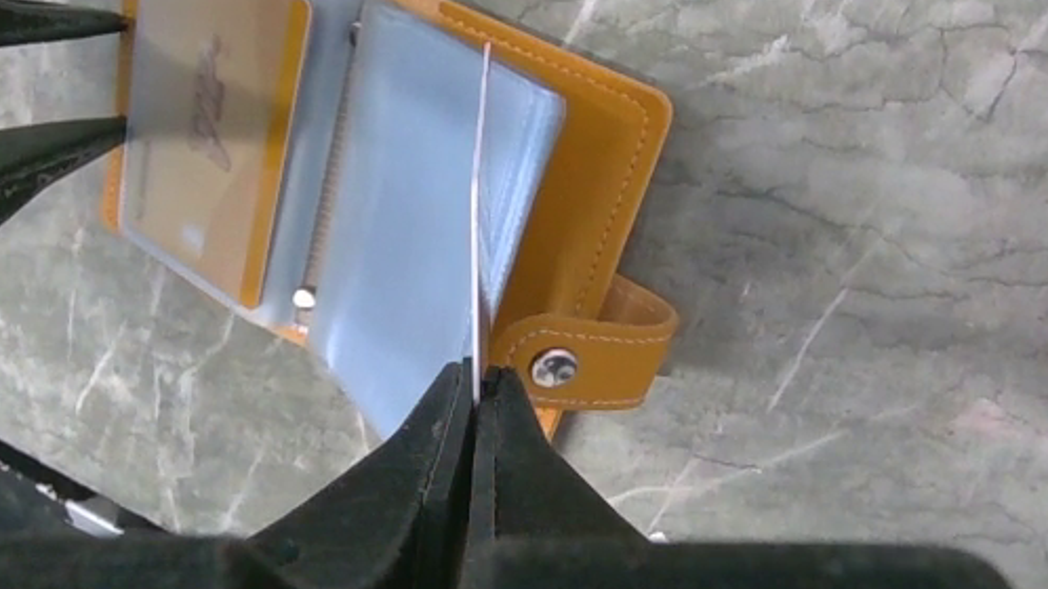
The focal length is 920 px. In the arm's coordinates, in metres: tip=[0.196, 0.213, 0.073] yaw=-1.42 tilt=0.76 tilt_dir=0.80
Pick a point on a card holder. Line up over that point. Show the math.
Card holder: at (365, 91)
Where the gripper would land: (568, 323)
Offset right in the image ≈ -0.058 m
Offset up in the image ≈ 0.040 m
Image right, in the arm's axes = (cos(yaw), sin(yaw)) = (cos(-1.42), sin(-1.42)) = (0.150, -0.989)
Image up, in the arm's axes = (-sin(yaw), cos(yaw)) = (0.989, 0.150)
Move = offset right × image right + offset up × image up = -0.058 × (0.150, -0.989) + 0.040 × (0.989, 0.150) = (0.031, 0.063) m
Goal = tip + move = (0.196, 0.213) + (0.031, 0.063) = (0.227, 0.276) m
Distance to move = √(0.031² + 0.063²) = 0.070 m
Lined up before moving (within 0.02 m)? 0.070 ≥ 0.02, so no
